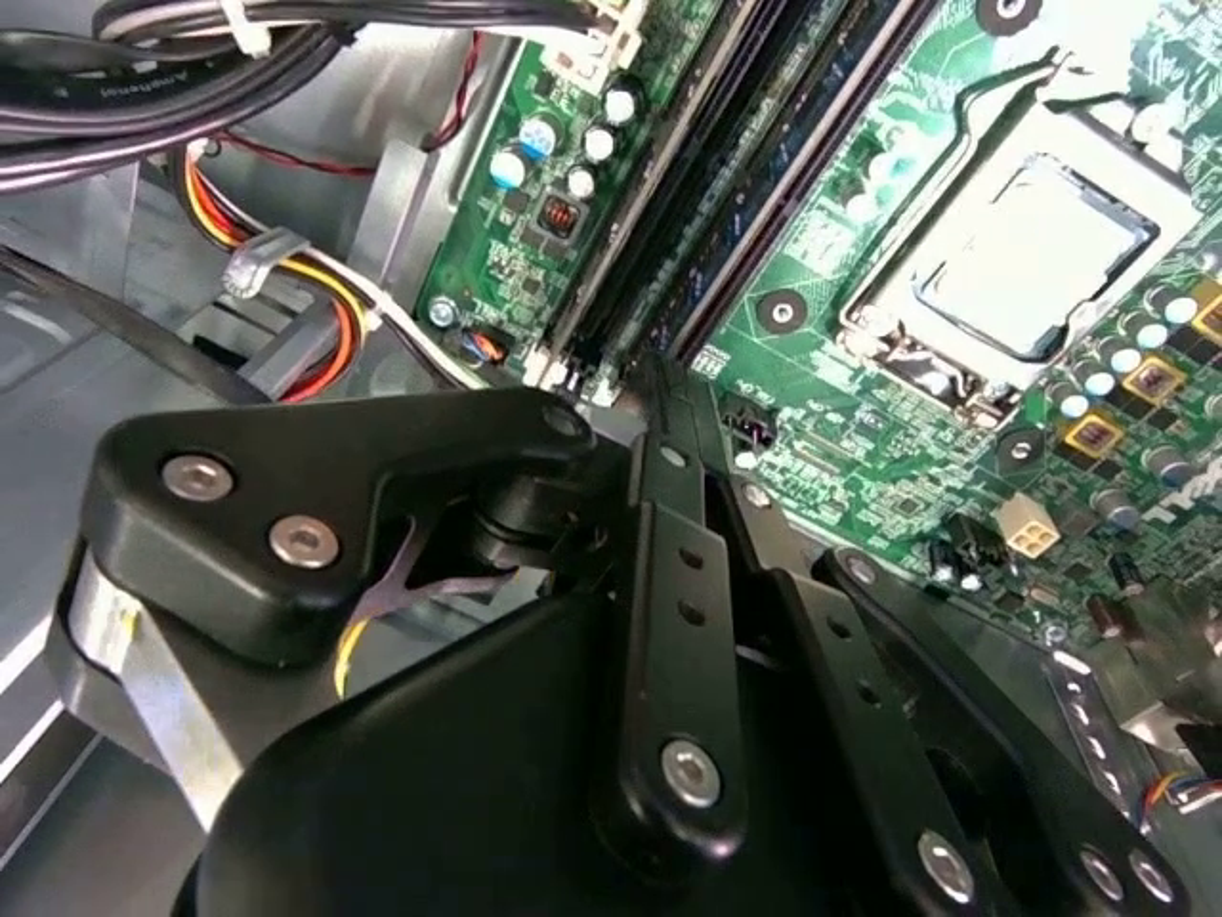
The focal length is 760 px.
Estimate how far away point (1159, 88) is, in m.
0.148
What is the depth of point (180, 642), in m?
0.071
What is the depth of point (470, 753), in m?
0.065
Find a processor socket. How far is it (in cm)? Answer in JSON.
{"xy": [1045, 214], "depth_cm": 15.9}
